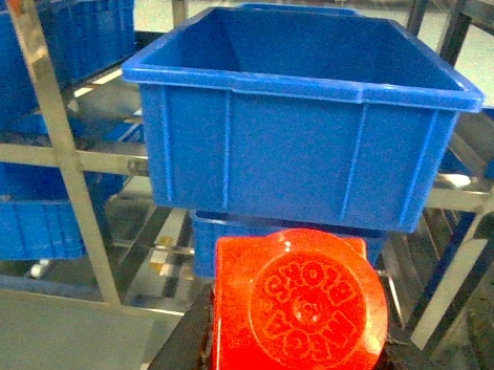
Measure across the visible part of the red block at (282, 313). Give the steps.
True size ≈ 3.1 cm
Opposite edges: (213, 312), (387, 317)
Size in the image = √((387 − 213)² + (317 − 312)²) = 174 px
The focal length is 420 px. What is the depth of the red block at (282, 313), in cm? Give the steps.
Distance = focal length × true size / size in the image = 420 × 3.1 / 174 = 7.5 cm
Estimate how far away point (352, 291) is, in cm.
7.7
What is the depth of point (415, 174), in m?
0.45
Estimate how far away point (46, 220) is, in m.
0.97
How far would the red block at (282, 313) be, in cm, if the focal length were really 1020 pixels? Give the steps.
Distance = focal length × true size / size in the image = 1020 × 3.1 / 174 = 18.2 cm
